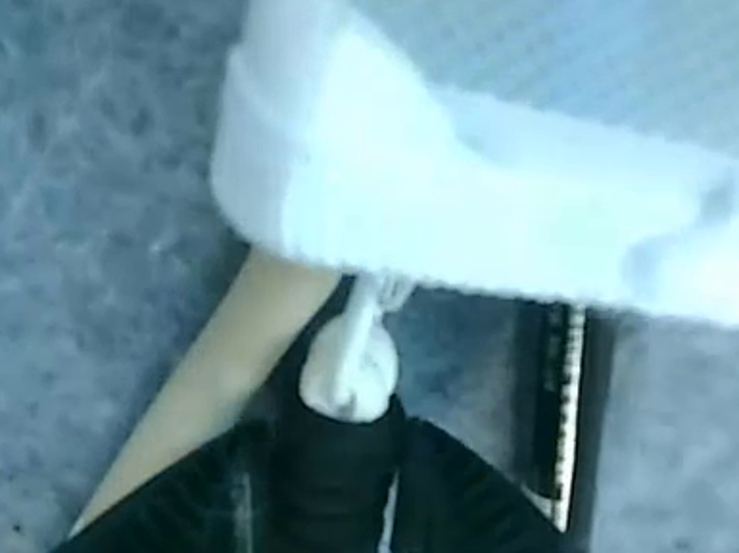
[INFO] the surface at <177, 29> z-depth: 10.2 centimeters
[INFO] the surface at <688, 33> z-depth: 10.1 centimeters
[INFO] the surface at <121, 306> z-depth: 11.7 centimeters
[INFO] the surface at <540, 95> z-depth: 10.4 centimeters
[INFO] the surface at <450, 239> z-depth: 11.0 centimeters
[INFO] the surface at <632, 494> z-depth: 12.9 centimeters
